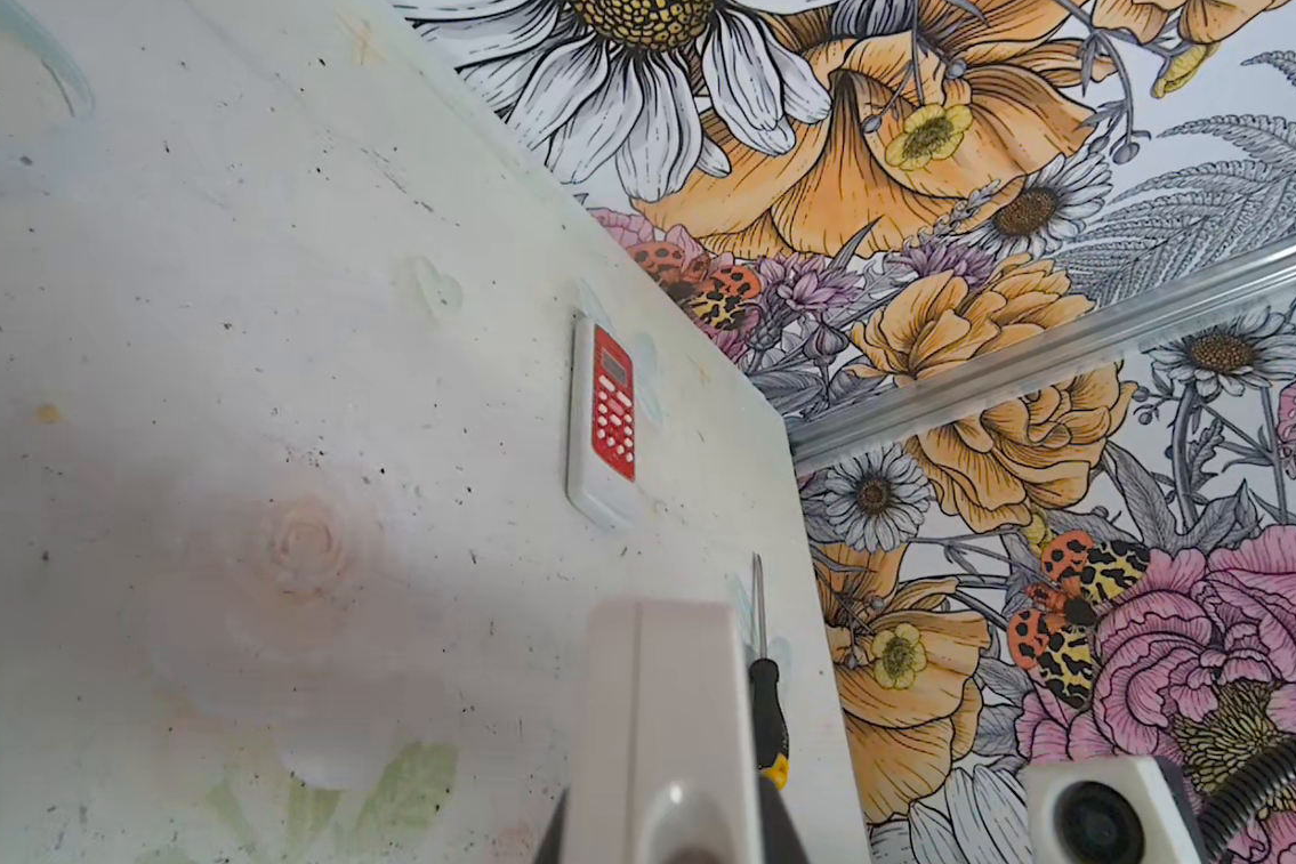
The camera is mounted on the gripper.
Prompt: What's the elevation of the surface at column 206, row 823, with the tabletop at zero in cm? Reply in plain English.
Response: Its height is 0.0 centimeters.

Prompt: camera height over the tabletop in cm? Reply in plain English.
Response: The camera is at 24.0 centimeters.

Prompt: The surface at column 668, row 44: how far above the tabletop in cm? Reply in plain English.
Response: Its height is 12.1 centimeters.

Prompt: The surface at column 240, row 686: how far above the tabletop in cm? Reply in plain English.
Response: Its height is 0.0 centimeters.

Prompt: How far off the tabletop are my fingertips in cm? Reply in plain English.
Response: The tips are 18.5 centimeters up.

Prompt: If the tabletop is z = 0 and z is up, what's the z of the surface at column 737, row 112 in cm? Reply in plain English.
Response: Its height is 13.4 centimeters.

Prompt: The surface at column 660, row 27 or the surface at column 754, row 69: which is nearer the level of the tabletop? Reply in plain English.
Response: The surface at column 660, row 27 is lower.

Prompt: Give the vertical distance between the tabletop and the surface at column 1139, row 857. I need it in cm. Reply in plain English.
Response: It's 22.6 centimeters up.

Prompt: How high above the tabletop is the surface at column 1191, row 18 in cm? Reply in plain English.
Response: It's 42.8 centimeters up.

